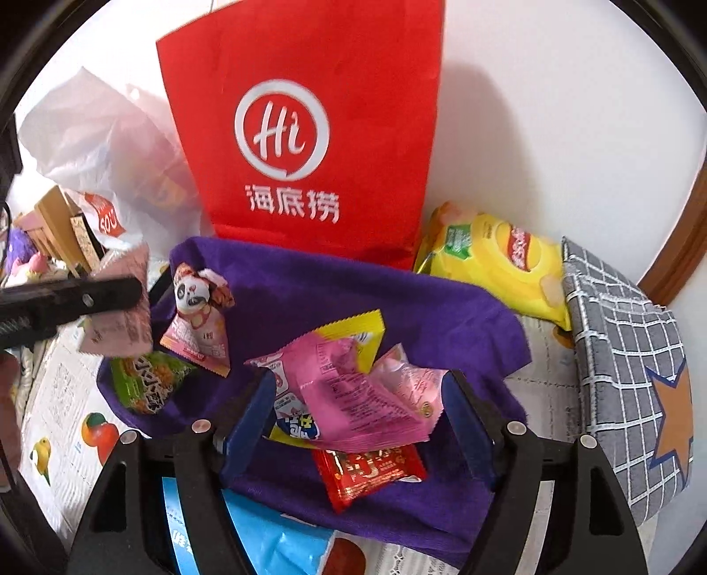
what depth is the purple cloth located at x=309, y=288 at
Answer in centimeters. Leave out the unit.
26
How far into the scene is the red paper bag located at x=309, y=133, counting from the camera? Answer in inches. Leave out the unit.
6
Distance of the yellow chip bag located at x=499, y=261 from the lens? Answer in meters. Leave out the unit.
0.24
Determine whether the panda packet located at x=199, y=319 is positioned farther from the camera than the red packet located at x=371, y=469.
yes
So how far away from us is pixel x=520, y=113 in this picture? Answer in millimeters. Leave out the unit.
196
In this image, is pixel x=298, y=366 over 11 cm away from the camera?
yes
